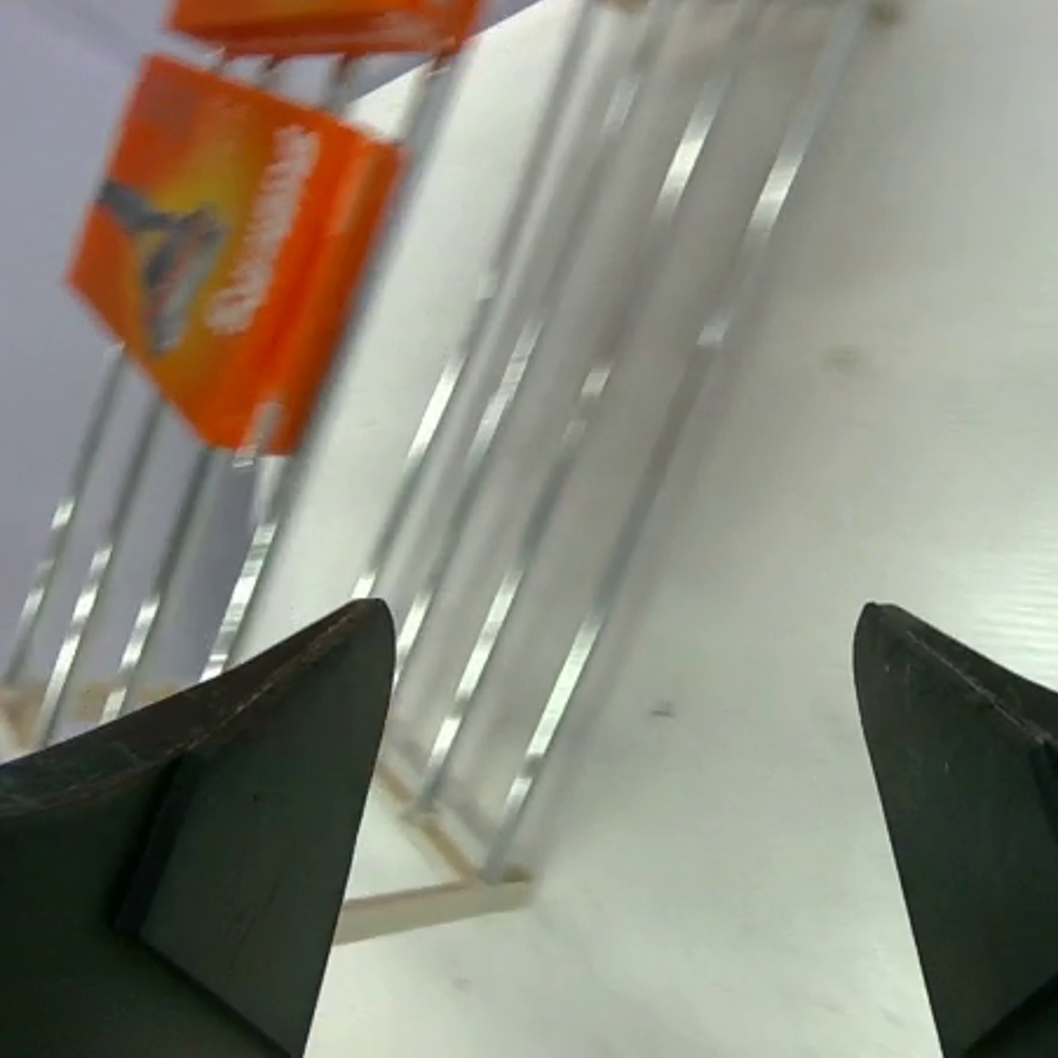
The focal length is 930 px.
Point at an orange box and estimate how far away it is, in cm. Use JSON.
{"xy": [235, 212], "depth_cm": 27.8}
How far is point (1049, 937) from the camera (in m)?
0.078
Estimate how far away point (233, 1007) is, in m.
0.092
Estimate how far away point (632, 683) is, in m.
0.422
